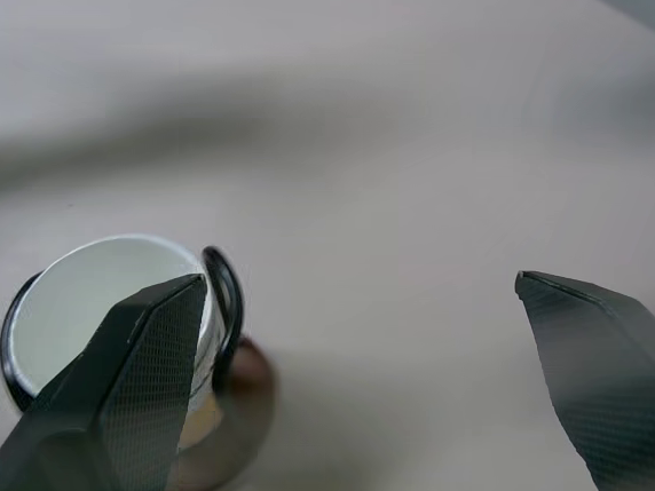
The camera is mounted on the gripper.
Checking: how far is the surface at (x=571, y=417) from my camera right now?
1) 8.1 centimetres
2) 13.9 centimetres
1) 8.1 centimetres
So is the surface at (x=84, y=361) further from the camera than 4 centimetres, would you say?
1) Yes
2) No
1) Yes
What's the distance to the surface at (x=105, y=354) from the camera position?
1) 6.6 centimetres
2) 14.0 centimetres
3) 9.6 centimetres
1) 6.6 centimetres
Find which of the surface at (x=118, y=313) and the surface at (x=56, y=268) lies farther from the camera.
1) the surface at (x=56, y=268)
2) the surface at (x=118, y=313)
1) the surface at (x=56, y=268)
depth of the surface at (x=88, y=361)
1) 6.5 centimetres
2) 11.4 centimetres
1) 6.5 centimetres
how far between the surface at (x=88, y=361) and the surface at (x=63, y=396)
Report lengths in cm.
0.6 centimetres
Less than 8 centimetres from the camera: is that where the surface at (x=63, y=396) is?
1) No
2) Yes
2) Yes
Calculate the distance from the surface at (x=56, y=268) to the surface at (x=105, y=354).
1) 3.0 centimetres
2) 4.4 centimetres
3) 6.7 centimetres
4) 10.0 centimetres
4) 10.0 centimetres
